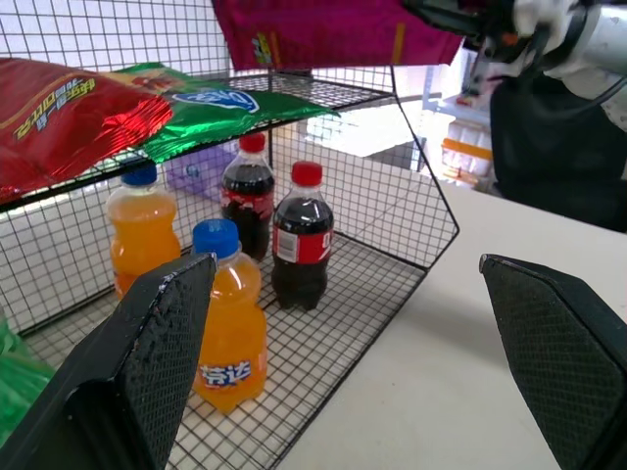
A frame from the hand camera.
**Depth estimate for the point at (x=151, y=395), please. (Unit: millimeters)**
64 mm

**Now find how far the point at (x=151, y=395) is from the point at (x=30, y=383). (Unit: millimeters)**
167 mm

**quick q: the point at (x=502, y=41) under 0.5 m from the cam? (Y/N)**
Y

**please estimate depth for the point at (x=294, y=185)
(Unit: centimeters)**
34.8 cm

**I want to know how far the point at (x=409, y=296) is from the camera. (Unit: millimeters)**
432 mm

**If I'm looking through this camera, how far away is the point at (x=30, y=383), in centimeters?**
18.3 cm

